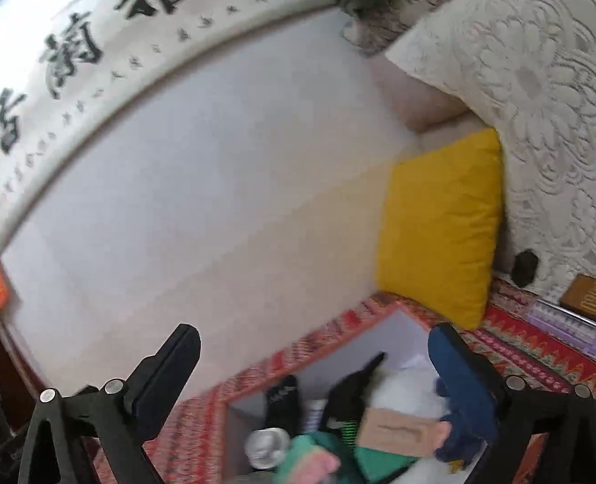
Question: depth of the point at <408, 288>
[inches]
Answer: The point at <408, 288> sits about 24.3 in away.

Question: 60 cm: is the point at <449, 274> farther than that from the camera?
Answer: No

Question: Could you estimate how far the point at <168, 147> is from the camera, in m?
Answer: 0.706 m, roughly.

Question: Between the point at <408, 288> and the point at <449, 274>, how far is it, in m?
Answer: 0.139 m or so.

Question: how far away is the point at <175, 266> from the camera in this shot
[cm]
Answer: Roughly 74.8 cm.

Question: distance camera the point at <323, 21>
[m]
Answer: 0.708 m from the camera.

